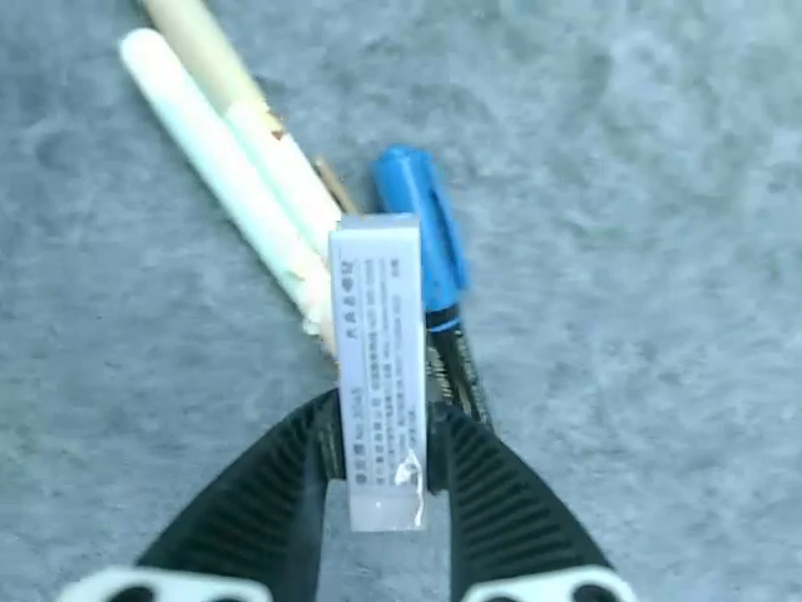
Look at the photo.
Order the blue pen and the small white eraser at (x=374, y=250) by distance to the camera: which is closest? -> small white eraser
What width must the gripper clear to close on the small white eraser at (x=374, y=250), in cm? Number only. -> 1.7
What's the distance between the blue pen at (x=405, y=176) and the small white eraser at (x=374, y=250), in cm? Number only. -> 3.9
